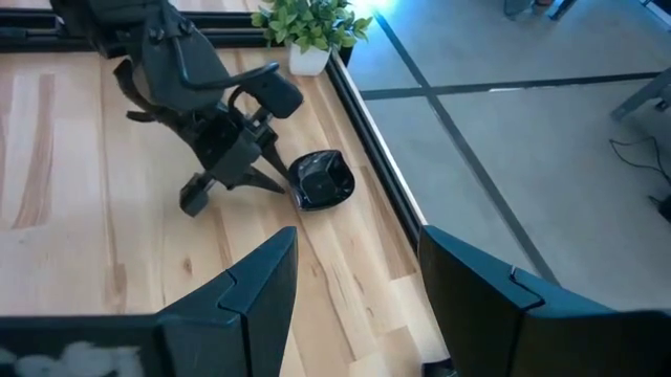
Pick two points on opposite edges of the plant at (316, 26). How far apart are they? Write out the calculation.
Actual size ≈ 17.9 cm
Edge pixels: (254, 26), (368, 26)
Apparent size = 368 - 254 = 114 px
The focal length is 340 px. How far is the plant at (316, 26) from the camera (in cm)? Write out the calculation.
Depth = focal length * actual size / apparent size = 340 * 17.9 / 114 = 53.4 cm
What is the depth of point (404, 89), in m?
2.022
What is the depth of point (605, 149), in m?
2.183
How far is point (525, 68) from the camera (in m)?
2.496
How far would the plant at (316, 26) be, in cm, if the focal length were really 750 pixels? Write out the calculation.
Depth = focal length * actual size / apparent size = 750 * 17.9 / 114 = 117.8 cm
